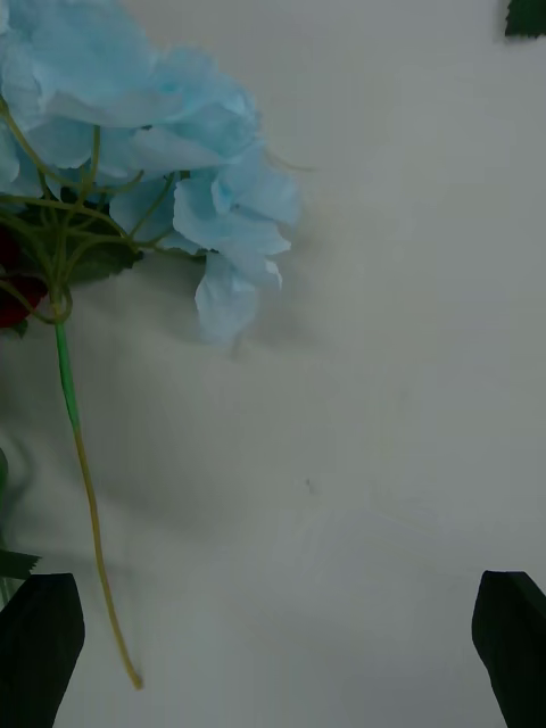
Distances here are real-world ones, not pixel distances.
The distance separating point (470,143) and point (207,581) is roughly 236 mm.
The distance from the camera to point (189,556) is 223 mm.
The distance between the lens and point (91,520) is 224 mm.
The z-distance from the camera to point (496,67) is 182 mm.
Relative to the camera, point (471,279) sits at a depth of 195 mm.
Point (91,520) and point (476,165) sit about 243 mm from each other.
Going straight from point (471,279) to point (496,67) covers 86 mm.
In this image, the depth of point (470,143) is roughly 187 mm.
